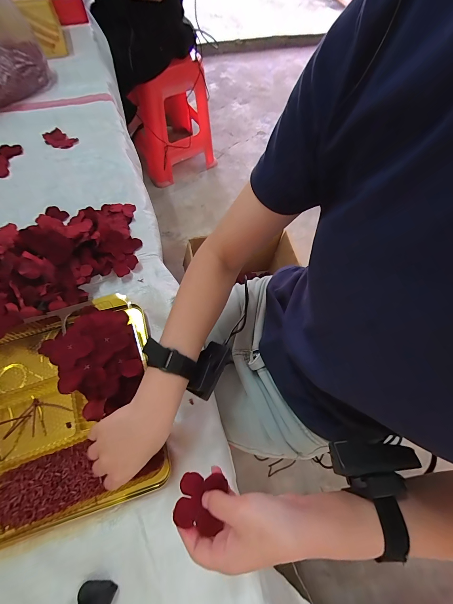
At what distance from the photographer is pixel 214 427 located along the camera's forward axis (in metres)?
0.365

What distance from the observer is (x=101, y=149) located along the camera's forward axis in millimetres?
575

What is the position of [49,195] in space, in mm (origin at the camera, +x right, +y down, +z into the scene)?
(-362, -217, 521)

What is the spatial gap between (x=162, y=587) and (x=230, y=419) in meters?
0.196

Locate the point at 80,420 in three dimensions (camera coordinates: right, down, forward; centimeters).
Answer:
(-19.1, 15.5, 33.4)

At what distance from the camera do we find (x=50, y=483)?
1.043ft

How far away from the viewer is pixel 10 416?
35.3 cm

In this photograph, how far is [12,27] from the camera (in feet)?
2.009

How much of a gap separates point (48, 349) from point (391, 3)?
487mm

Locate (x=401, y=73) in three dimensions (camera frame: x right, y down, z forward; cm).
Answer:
(9.1, -11.9, 13.2)

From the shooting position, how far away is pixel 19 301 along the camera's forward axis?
35.9 centimetres

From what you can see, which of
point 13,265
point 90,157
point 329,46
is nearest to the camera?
point 329,46

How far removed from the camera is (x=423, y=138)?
0.432ft

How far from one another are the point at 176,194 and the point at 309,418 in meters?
1.326

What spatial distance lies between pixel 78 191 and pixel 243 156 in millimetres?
1249

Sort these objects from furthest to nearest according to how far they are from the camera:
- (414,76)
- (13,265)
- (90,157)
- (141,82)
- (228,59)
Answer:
(228,59) > (141,82) > (90,157) > (13,265) > (414,76)

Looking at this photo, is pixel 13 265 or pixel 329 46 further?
pixel 13 265

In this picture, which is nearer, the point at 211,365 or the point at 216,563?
the point at 216,563

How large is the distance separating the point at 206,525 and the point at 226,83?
2395mm

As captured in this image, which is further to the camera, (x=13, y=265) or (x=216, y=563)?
(x=13, y=265)

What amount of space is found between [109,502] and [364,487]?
0.962 ft

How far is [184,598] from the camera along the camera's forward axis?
28.9 cm

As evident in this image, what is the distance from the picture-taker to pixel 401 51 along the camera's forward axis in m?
0.134
